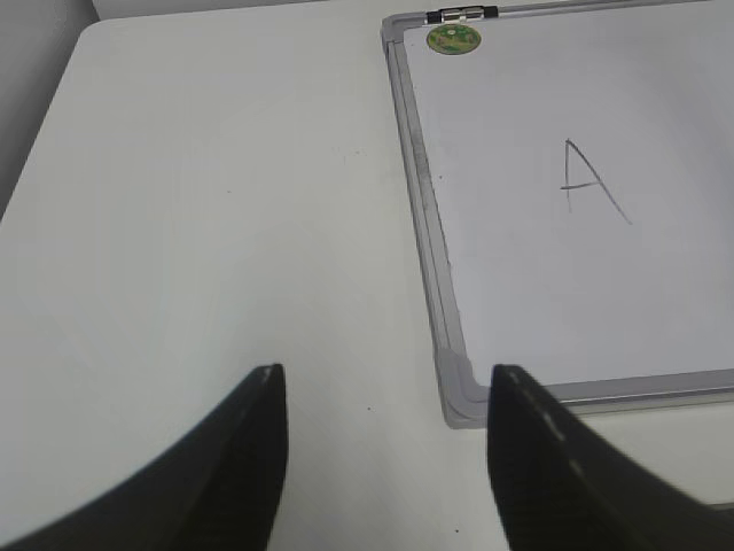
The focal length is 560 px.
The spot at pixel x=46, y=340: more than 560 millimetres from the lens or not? No
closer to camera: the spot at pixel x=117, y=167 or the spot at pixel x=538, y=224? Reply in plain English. Weighing the spot at pixel x=117, y=167 against the spot at pixel x=538, y=224 for camera distance, the nearer is the spot at pixel x=538, y=224.
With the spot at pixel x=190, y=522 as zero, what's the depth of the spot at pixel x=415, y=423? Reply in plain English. The front-to-back separation from the spot at pixel x=190, y=522 back to the spot at pixel x=415, y=423 is 288 millimetres.
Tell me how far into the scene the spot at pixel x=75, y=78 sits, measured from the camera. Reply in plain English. As far as I can tell, the spot at pixel x=75, y=78 is 600 millimetres from the camera.
